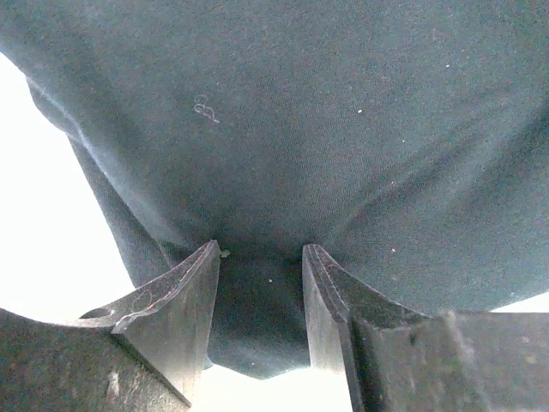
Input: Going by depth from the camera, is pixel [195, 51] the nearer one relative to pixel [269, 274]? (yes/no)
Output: yes
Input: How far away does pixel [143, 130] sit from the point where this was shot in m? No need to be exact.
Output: approximately 0.13 m
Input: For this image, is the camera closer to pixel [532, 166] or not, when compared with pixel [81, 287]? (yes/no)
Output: yes
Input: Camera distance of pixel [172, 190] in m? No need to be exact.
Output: approximately 0.13 m
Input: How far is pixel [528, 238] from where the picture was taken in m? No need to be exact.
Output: approximately 0.15 m
